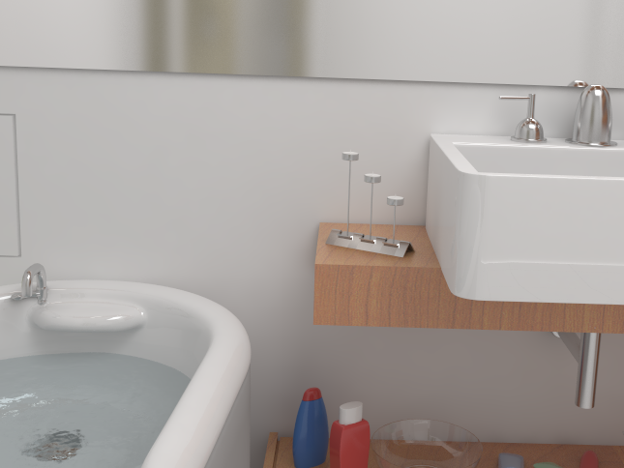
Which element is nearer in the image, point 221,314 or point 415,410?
point 221,314

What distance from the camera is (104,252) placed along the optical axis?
6.66 feet

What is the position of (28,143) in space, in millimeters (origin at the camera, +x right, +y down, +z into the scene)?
(-641, -206, 1976)

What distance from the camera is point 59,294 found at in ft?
6.35

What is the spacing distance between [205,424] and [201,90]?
86cm

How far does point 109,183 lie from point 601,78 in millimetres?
1141

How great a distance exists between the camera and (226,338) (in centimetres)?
165

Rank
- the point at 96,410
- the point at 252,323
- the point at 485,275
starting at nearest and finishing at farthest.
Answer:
the point at 485,275 → the point at 96,410 → the point at 252,323

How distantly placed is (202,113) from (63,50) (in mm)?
332

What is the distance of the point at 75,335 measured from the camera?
1.94 m

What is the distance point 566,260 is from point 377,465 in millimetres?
700

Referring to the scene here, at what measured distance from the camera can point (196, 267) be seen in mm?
2032

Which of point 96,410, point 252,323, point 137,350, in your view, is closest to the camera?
point 96,410

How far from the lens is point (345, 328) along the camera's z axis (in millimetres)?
2054

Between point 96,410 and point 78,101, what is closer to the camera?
point 96,410

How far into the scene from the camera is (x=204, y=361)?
5.07 feet

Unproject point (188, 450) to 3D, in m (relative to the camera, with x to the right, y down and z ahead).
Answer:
(-0.18, 0.31, 1.25)

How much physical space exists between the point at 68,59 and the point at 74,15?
0.10 metres

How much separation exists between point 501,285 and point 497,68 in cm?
64

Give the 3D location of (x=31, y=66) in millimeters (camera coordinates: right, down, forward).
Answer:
(-621, -373, 1925)

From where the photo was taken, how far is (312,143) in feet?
6.41

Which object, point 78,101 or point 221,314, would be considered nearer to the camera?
point 221,314

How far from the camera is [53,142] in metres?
1.97
